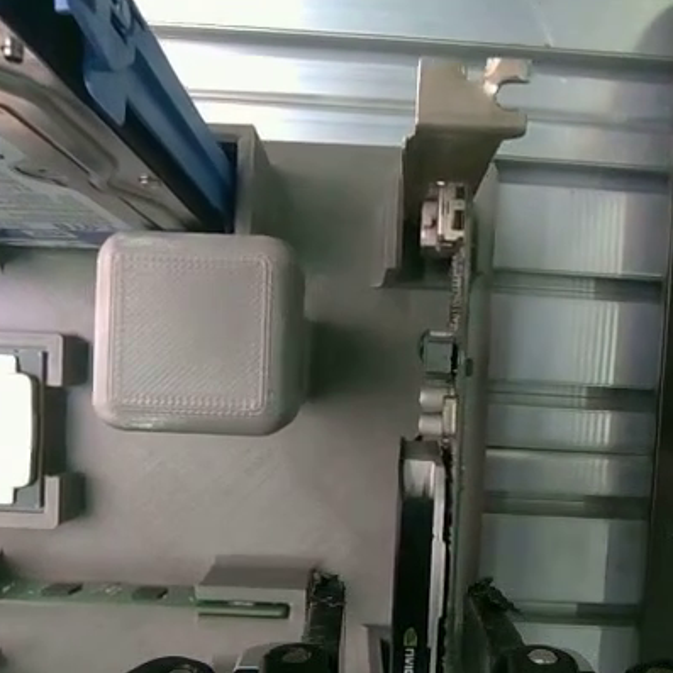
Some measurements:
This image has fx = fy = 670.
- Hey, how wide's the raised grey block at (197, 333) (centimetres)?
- 3.0 centimeters
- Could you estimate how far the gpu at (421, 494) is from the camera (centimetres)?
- 16.3 centimeters
